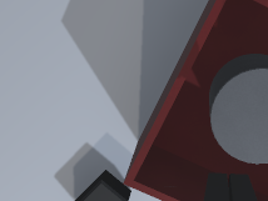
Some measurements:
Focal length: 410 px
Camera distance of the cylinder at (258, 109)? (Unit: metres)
0.173 m, roughly.

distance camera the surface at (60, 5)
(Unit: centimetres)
20.3 cm from the camera.

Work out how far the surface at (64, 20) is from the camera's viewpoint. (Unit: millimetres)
Depth: 205 mm.

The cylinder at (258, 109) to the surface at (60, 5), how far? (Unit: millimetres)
Approximately 105 mm.

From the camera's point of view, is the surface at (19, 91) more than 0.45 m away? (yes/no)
No

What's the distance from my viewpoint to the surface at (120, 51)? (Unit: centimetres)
Depth: 20.6 cm.

